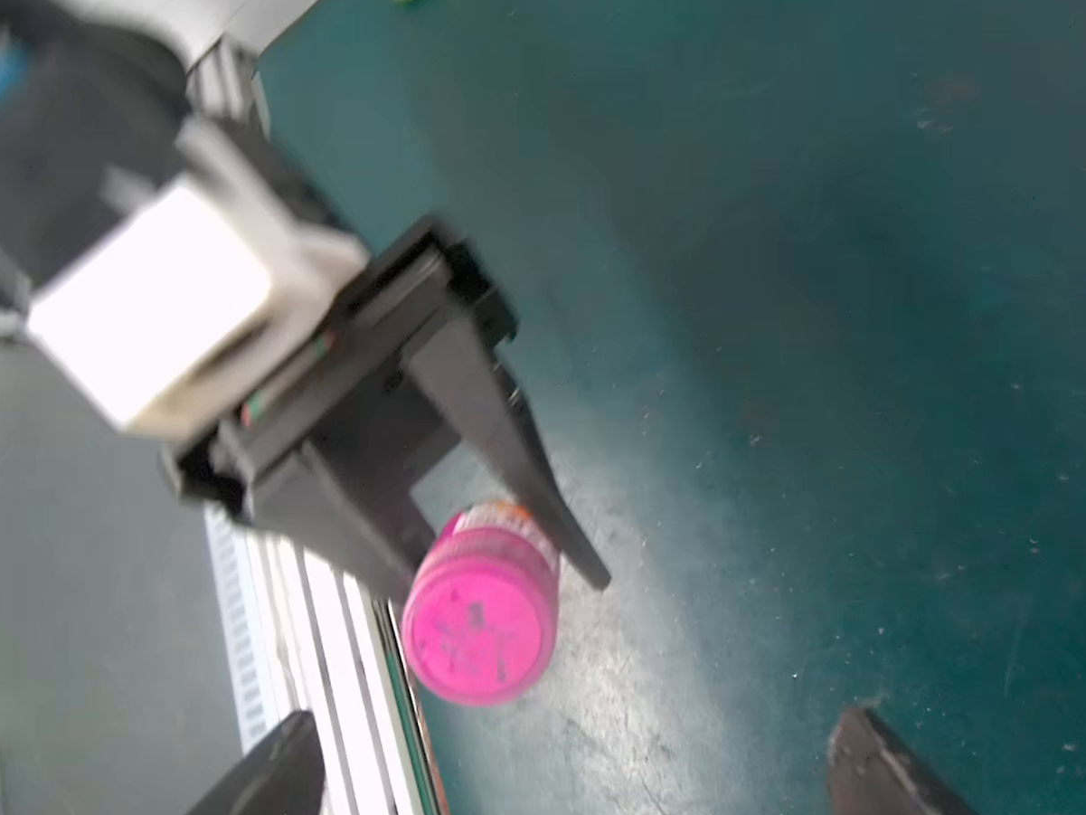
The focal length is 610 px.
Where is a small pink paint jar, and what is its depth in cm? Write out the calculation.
Pixel: (485, 594)
Opposite edges: (408, 600), (557, 606)
Apparent size = √((557 − 408)² + (606 − 600)²) = 149 px
Actual size ≈ 3.2 cm
Depth = focal length × actual size / apparent size = 610 × 3.2 / 149 = 13.1 cm
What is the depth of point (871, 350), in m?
0.32
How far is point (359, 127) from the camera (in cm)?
50.6
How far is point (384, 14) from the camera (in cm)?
52.0
